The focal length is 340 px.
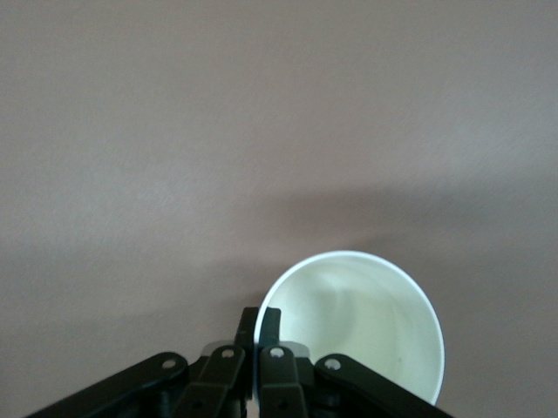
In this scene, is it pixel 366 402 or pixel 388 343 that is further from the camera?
pixel 388 343

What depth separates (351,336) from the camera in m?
0.208

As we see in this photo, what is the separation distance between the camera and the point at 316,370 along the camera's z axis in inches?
4.36

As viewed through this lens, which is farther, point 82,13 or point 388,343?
point 82,13

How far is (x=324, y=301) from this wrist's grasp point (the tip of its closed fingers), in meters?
0.065

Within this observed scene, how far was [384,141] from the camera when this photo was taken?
0.221 m

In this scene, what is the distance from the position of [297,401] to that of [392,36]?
22.2 cm

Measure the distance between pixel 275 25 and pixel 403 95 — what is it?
9.5cm

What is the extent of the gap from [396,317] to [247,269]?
3.77 inches

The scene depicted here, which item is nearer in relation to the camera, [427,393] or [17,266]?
[427,393]

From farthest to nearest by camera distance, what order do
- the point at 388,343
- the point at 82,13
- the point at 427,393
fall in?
1. the point at 82,13
2. the point at 388,343
3. the point at 427,393

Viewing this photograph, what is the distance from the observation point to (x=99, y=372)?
8.79 inches

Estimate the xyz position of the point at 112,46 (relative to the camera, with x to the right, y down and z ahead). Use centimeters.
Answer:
(-11.0, -10.9, 21.9)

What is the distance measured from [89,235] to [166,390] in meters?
0.153

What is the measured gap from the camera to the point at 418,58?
0.721 ft

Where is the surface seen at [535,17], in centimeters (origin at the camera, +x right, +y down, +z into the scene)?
(16.6, -12.7, 22.0)

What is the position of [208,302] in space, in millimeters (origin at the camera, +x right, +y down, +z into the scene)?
(-48, 59, 223)

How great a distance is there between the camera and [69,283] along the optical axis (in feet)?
0.728

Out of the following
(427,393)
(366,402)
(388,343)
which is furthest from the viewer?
(388,343)

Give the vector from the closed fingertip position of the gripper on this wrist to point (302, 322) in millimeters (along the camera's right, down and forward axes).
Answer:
(24, 9, 53)

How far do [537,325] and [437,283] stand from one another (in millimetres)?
74

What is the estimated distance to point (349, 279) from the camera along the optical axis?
0.204m

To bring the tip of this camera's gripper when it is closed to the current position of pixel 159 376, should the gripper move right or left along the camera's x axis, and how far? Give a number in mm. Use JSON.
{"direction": "left", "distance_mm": 28}

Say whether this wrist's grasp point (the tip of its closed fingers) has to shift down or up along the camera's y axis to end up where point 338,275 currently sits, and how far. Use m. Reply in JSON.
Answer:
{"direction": "up", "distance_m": 0.023}

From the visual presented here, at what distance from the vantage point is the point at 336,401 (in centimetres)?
10.3

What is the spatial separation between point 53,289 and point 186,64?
0.567ft

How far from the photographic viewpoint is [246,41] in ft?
0.719
